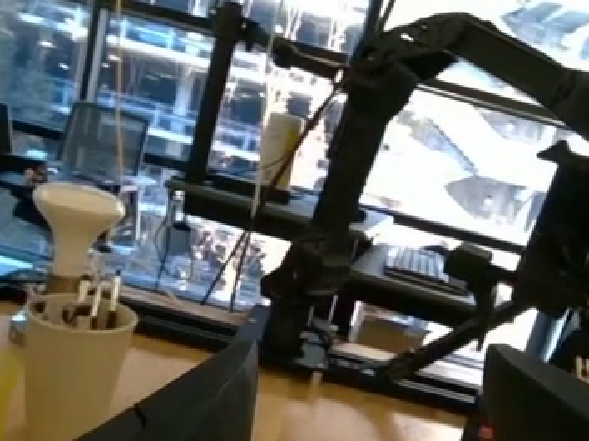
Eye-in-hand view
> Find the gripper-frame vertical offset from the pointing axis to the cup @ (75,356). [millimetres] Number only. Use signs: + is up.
-140
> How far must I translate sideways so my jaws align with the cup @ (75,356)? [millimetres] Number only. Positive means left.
192
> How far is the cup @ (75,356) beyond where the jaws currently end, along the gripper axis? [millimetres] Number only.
255
